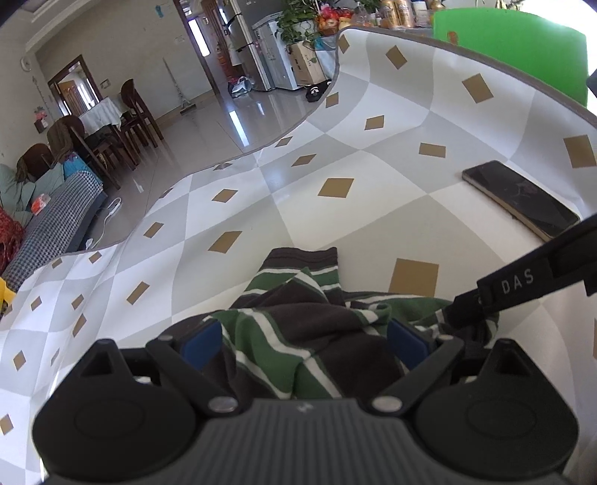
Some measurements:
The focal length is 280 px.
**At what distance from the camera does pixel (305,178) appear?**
Approx. 441 millimeters

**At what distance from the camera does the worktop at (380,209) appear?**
Approx. 324 millimeters

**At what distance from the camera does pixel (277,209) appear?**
Approx. 393 millimeters

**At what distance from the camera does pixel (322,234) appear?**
Approx. 329 millimeters

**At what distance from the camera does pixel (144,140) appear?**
Approx. 2544 millimeters

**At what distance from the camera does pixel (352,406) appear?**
Approx. 58 millimeters

